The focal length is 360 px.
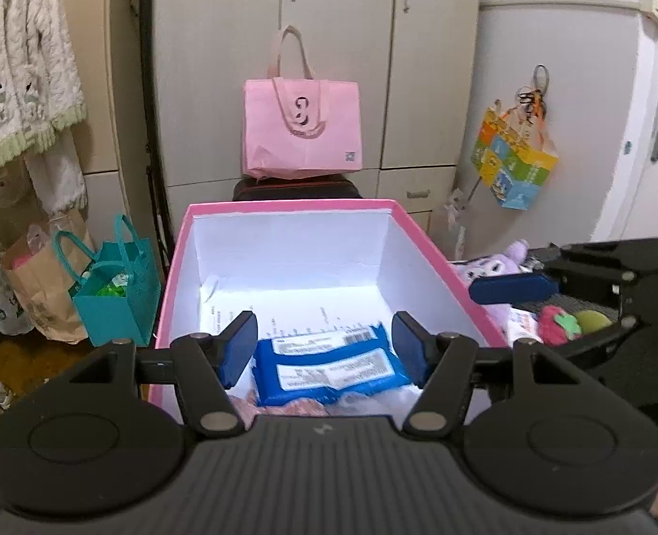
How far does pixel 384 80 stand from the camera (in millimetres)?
989

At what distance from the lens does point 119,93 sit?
2.903 ft

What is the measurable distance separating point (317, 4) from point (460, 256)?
99.3 cm

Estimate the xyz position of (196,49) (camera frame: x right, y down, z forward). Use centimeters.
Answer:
(-35.5, -57.3, 77.1)

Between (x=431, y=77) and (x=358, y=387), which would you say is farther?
(x=431, y=77)

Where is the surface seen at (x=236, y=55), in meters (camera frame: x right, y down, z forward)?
(-0.251, -0.569, 0.816)

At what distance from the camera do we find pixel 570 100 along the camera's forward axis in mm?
710

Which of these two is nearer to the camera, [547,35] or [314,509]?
[314,509]

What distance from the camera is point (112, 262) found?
86.2 cm

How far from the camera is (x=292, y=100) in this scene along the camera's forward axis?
2.841ft

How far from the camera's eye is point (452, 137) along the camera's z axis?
46.81 inches

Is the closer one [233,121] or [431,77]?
[233,121]

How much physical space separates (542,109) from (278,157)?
0.758 m

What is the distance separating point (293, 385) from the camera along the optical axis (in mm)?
260

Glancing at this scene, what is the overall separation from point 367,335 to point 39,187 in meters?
1.068

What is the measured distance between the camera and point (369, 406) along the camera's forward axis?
0.784 feet

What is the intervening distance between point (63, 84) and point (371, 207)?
2.970ft

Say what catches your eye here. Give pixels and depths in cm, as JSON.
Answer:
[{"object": "pink box", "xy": [176, 275], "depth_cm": 23.9}]
